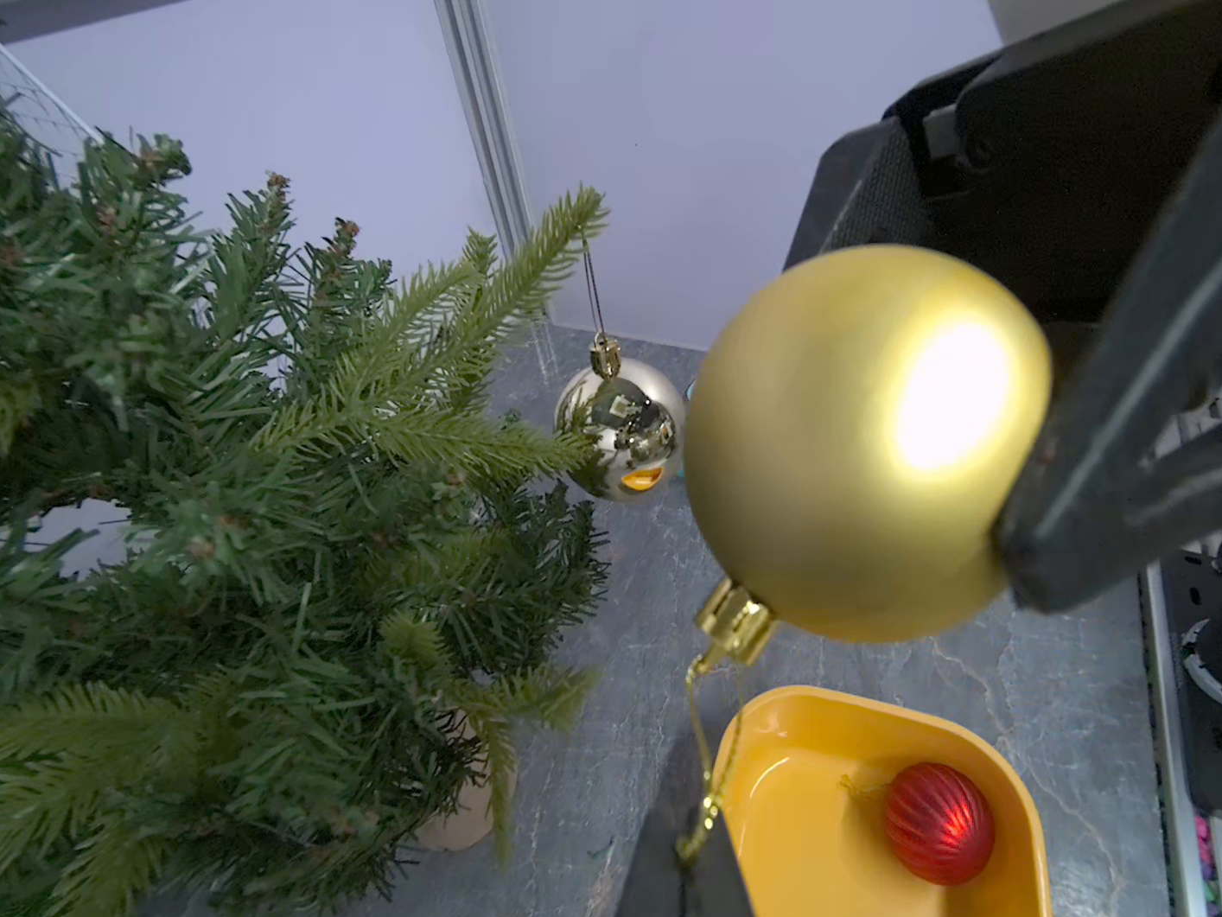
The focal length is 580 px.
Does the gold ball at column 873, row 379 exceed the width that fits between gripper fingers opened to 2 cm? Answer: yes
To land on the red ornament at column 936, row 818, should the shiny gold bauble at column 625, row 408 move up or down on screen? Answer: down
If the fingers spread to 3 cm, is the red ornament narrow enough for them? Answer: no
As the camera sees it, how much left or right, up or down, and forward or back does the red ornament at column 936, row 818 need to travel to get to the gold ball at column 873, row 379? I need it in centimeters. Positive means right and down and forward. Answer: (-11.9, -16.9, -24.4)
